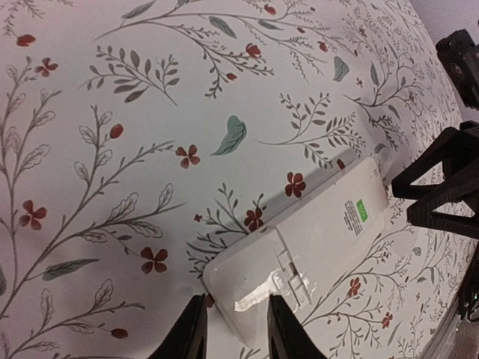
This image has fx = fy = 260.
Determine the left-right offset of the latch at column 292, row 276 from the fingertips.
Right by 29 millimetres.
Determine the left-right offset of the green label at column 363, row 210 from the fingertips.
Right by 84 millimetres.
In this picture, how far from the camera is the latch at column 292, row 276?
Roughly 126 millimetres.
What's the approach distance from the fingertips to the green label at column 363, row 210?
Roughly 71 millimetres.
